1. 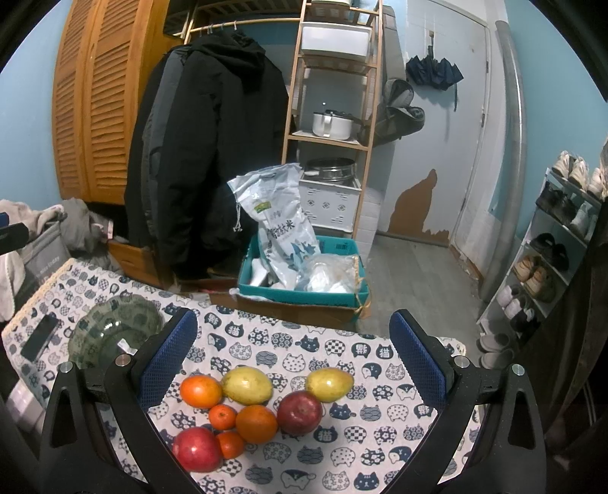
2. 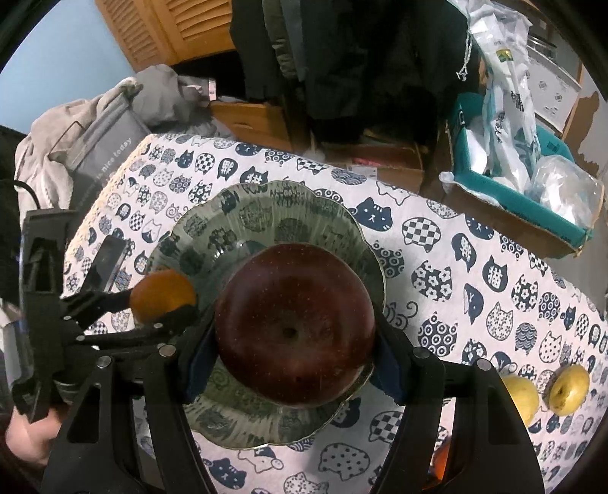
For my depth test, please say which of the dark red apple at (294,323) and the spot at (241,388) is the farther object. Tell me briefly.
Looks like the spot at (241,388).
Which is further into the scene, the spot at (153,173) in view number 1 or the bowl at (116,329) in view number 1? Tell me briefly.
The spot at (153,173) in view number 1 lies farther out.
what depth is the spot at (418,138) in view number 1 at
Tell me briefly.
Depth: 1302mm.
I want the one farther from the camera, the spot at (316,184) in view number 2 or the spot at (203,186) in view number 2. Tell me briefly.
That's the spot at (203,186) in view number 2.
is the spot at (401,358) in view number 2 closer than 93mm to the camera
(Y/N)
Y
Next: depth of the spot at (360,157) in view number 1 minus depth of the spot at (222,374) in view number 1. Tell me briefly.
It's 615mm farther away.
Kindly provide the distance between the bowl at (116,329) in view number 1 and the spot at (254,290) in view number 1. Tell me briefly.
Roughly 369mm.
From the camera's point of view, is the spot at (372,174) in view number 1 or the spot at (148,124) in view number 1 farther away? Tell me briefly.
That would be the spot at (372,174) in view number 1.
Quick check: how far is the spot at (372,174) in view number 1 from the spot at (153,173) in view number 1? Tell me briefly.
Around 923mm, point to point.
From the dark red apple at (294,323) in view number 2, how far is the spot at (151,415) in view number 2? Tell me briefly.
I'd say 56mm.
